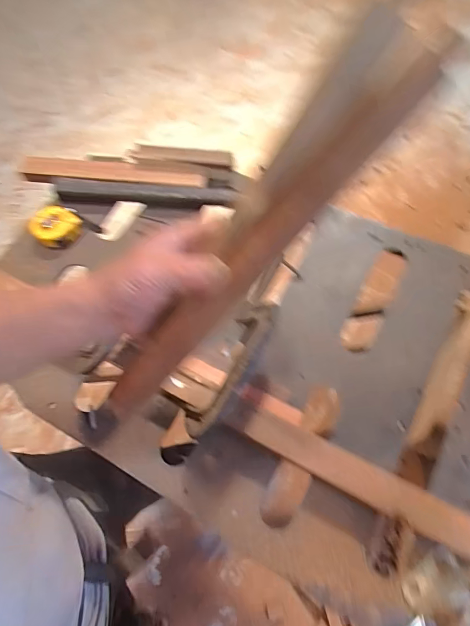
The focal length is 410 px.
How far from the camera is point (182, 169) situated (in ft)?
2.312

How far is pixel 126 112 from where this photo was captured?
1.981 metres

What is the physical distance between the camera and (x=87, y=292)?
33.1 cm

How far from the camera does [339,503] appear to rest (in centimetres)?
48.6

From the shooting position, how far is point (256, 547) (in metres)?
0.487

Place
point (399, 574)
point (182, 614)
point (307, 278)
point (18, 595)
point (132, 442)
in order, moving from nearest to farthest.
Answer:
1. point (18, 595)
2. point (399, 574)
3. point (132, 442)
4. point (307, 278)
5. point (182, 614)

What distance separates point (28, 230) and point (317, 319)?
19.18 inches

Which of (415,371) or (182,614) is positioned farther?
(182,614)

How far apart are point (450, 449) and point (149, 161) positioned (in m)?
0.635

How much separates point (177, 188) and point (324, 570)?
591 millimetres

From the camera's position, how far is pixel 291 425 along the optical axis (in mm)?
502

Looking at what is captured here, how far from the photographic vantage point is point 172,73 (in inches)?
76.24

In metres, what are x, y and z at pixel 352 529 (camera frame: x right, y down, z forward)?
(0.136, 0.251, 0.476)

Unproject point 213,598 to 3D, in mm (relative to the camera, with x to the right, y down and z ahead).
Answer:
(-60, 798, 1145)

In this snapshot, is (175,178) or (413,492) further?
(175,178)

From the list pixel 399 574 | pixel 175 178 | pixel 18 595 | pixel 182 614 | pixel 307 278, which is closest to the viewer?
pixel 18 595

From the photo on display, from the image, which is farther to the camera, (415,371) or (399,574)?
(415,371)

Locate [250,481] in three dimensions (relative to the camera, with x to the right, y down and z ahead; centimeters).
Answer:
(1.8, 20.8, 50.5)

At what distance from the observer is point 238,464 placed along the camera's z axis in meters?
0.513

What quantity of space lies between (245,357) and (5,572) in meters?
0.306

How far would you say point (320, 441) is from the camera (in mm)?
492

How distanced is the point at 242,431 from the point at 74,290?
0.881ft

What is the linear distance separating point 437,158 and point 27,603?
1.955m
